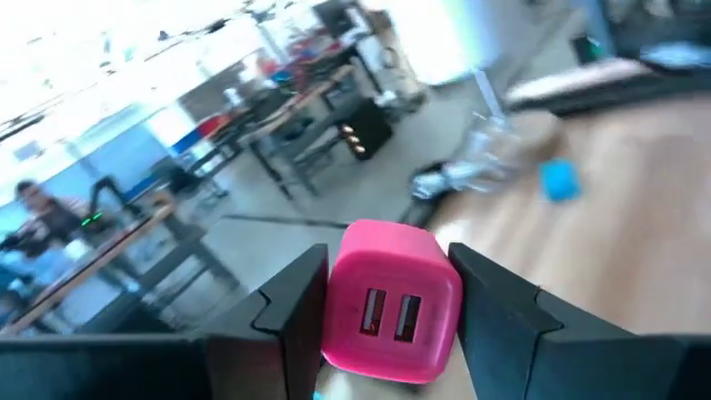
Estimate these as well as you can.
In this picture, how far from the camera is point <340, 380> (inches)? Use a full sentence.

Along the camera's viewing axis, point <340, 380> is 16.4 inches out.

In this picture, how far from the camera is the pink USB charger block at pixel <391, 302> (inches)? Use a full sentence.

Along the camera's viewing axis, the pink USB charger block at pixel <391, 302> is 3.5 inches out.

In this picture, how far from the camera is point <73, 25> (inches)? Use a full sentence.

Along the camera's viewing axis, point <73, 25> is 126.5 inches out.

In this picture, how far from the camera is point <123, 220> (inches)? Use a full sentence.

Along the camera's viewing axis, point <123, 220> is 113.1 inches out.

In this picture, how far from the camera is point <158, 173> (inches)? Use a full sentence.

Along the camera's viewing axis, point <158, 173> is 133.2 inches out.

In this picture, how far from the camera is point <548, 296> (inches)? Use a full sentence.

Along the camera's viewing axis, point <548, 296> is 2.8 inches out.

